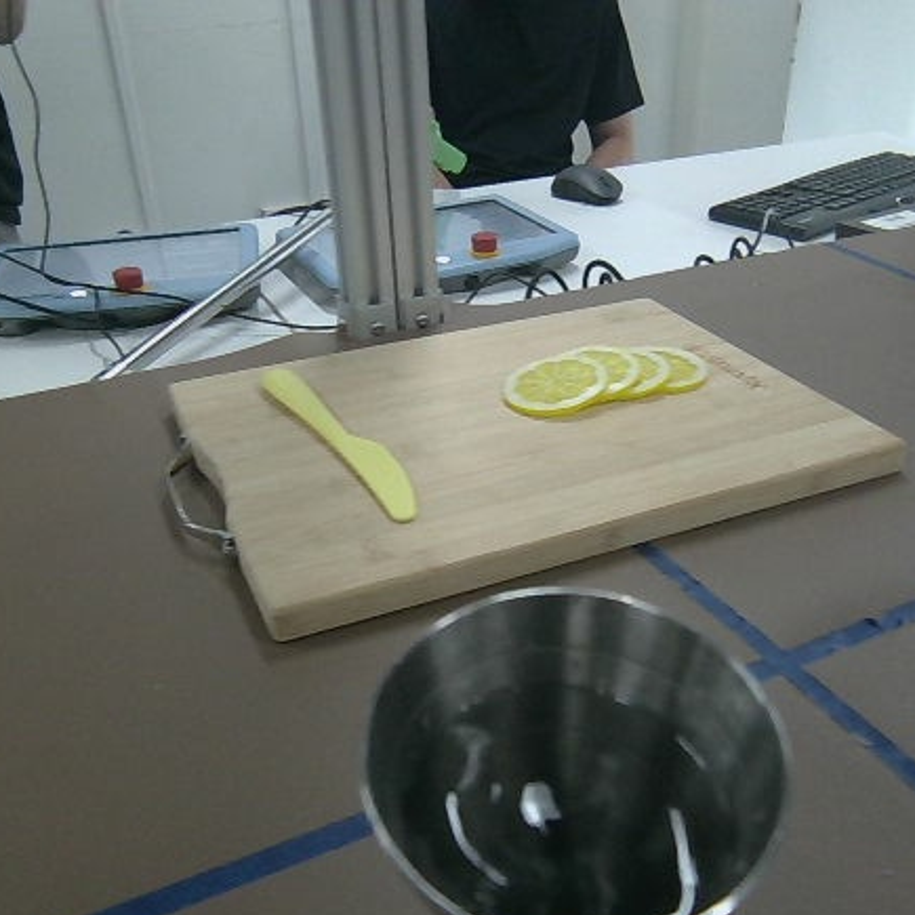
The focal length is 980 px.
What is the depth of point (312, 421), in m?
0.509
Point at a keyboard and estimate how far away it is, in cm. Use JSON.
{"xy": [802, 209], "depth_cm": 121.4}
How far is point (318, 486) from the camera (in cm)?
46.1
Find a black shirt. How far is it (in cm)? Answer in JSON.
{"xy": [526, 72], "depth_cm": 173.2}
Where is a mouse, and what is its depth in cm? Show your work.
Location: (583, 184)
Opposite edges: (553, 177), (621, 190)
Size in the image = √((621 - 553)² + (190 - 177)²) = 69 px
Physical size ≈ 9.7 cm
Depth = focal length × physical size / size in the image = 980 × 9.7 / 69 = 137.8 cm
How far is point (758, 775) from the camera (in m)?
0.171
